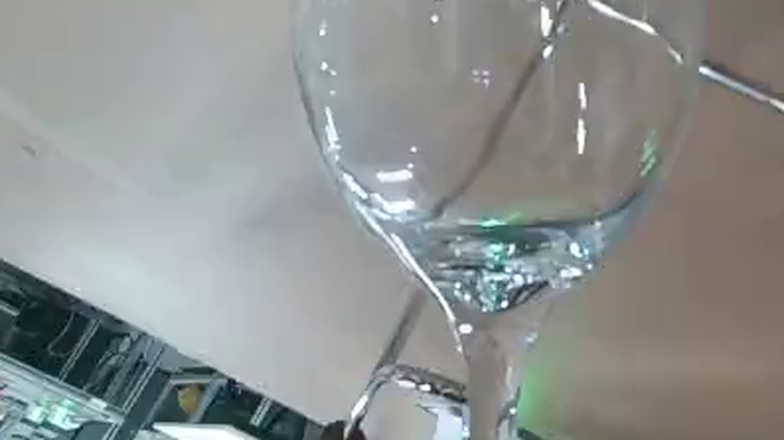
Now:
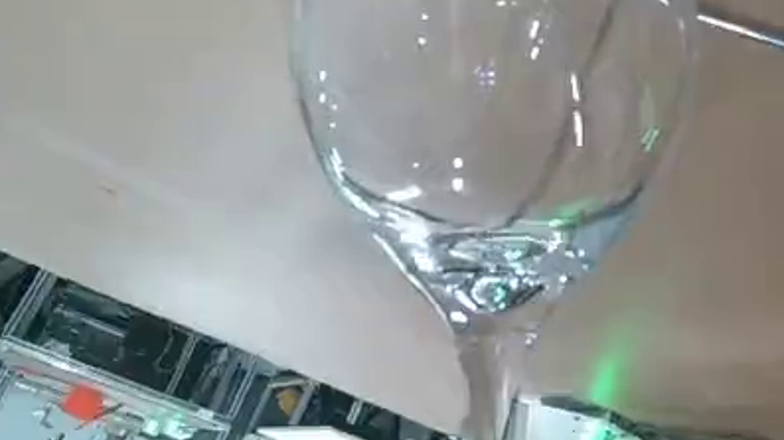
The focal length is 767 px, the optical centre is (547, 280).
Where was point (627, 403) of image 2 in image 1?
[541, 420]
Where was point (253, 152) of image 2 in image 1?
[192, 126]
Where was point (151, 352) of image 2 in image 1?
[45, 334]
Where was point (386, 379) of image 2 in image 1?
[305, 381]
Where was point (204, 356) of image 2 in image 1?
[104, 343]
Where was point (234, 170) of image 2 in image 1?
[169, 142]
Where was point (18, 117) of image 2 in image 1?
out of view
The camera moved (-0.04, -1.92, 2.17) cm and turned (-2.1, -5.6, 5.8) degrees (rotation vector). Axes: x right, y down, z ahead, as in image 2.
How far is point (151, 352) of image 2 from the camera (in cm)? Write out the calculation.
Same point in image 1: (45, 334)
Lens distortion: small
With the camera's turn undone = (45, 334) rotated by (2.1, 5.6, -5.8) degrees = (153, 347)
Parallax in y = 347 - 352 = -5 px, too small to triangulate
Depth by eye ~ 463.0 cm
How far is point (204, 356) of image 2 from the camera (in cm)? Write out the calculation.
Same point in image 1: (104, 343)
Lens distortion: small
With the camera's turn undone = (104, 343) rotated by (2.1, 5.6, -5.8) degrees = (207, 351)
Parallax in y = 351 - 356 = -5 px, too small to triangulate
Depth by eye ~ 465.0 cm
